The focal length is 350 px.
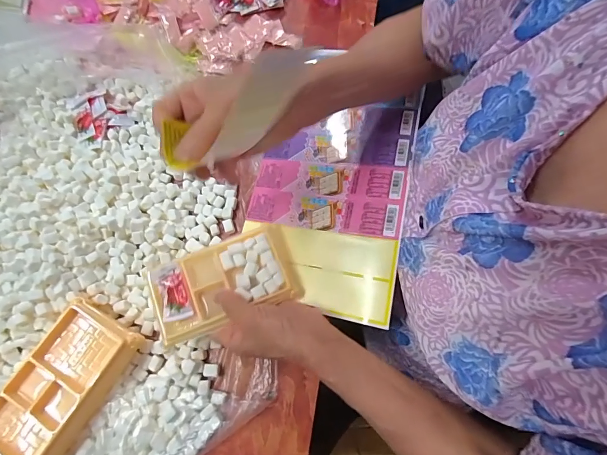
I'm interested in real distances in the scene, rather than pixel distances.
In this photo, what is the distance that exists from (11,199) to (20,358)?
18.2 centimetres

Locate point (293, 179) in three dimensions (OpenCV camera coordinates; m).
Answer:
(-0.013, -0.057, 0.403)

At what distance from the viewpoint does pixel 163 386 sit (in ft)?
1.14

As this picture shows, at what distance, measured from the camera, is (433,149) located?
320mm

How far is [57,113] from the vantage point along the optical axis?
0.43 meters

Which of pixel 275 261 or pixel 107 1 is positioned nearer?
pixel 275 261

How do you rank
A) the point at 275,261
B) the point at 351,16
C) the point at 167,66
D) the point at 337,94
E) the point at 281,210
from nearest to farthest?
the point at 337,94, the point at 275,261, the point at 281,210, the point at 167,66, the point at 351,16

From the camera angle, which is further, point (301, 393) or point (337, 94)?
point (301, 393)

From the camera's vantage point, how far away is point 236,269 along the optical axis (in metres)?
0.35

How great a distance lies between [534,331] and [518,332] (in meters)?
0.01

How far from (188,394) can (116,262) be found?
164 mm

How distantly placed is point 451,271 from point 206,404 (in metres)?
0.26

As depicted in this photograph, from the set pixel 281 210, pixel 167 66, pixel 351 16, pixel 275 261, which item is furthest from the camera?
pixel 351 16

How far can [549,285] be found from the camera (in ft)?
0.67

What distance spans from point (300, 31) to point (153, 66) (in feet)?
0.70

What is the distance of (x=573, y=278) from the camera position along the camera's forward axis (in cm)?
19.6

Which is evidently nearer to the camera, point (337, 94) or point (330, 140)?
point (337, 94)

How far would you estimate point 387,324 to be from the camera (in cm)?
33.8

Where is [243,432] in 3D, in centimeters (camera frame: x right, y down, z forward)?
(-6.1, 20.2, 35.0)

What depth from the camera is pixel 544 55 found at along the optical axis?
0.22 meters

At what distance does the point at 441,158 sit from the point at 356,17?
0.31m

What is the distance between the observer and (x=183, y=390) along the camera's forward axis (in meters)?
0.35

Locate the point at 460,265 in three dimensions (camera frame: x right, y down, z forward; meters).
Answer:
(0.113, 0.027, 0.266)
